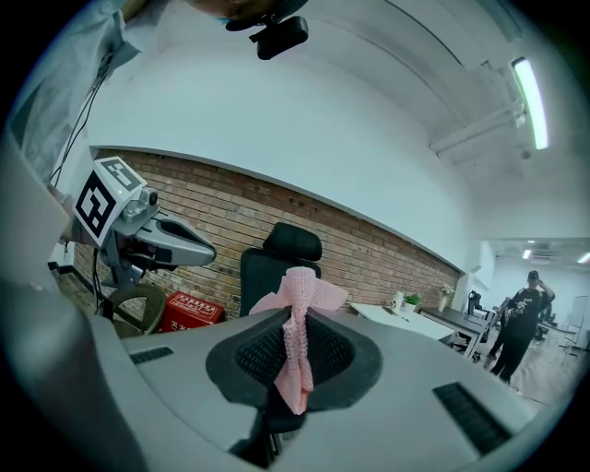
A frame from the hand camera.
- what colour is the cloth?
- the cloth is pink.
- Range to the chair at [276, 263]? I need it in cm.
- That's 85.3 cm.
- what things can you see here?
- pink cloth, office chair, desks, plant, red box, marker cube, person
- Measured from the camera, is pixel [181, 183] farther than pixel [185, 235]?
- yes
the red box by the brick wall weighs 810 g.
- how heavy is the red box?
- the red box weighs 810 g.
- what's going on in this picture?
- it's a fisheye view of an office-like room with a brick wall, where a pink cloth hangs in front of the camera and a person stands off to the right.
